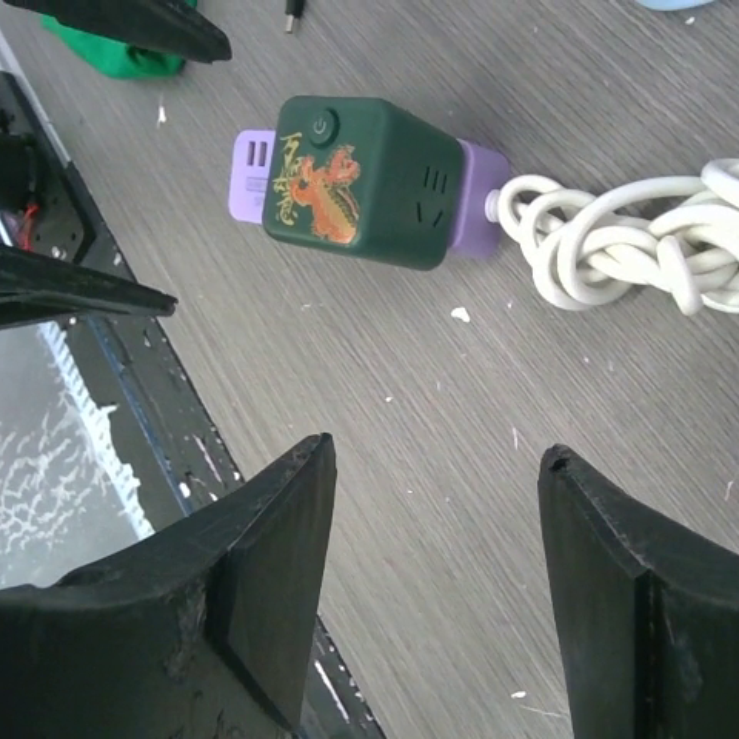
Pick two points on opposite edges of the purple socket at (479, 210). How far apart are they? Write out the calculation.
Actual span ≈ 4.7 cm
Edge pixels: (475, 258), (485, 149)
Span in the image = √((485 - 475)² + (258 - 149)²) = 109 px
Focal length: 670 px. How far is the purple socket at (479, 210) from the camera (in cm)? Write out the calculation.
Depth = focal length · actual span / span in the image = 670 · 4.7 / 109 = 28.9 cm
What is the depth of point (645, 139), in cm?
26.9
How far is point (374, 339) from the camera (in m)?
0.356
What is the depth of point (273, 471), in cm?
12.3
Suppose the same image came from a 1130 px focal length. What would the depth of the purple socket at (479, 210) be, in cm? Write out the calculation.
Depth = focal length · actual span / span in the image = 1130 · 4.7 / 109 = 48.7 cm
